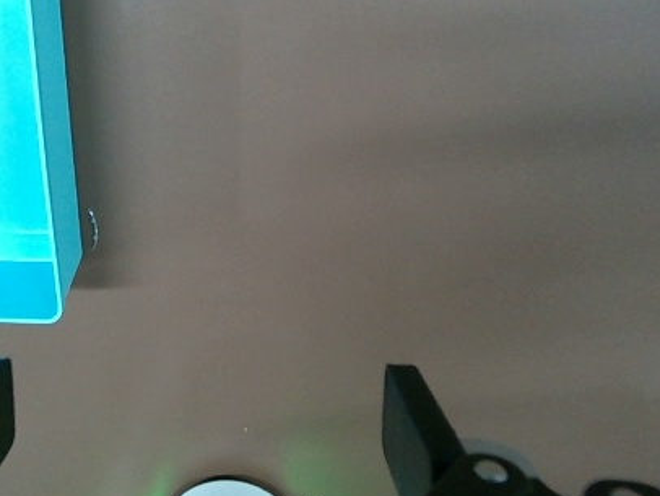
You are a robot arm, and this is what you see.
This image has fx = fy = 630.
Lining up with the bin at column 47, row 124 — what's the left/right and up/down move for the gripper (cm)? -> The offset is 15.4 centimeters left and 6.1 centimeters up.
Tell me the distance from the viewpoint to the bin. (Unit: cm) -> About 53.9 centimeters.
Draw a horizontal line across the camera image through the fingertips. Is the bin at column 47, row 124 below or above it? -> In the camera image, the bin at column 47, row 124 is above the fingertips.
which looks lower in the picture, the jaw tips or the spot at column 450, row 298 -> In the picture, the jaw tips appear lower than the spot at column 450, row 298.
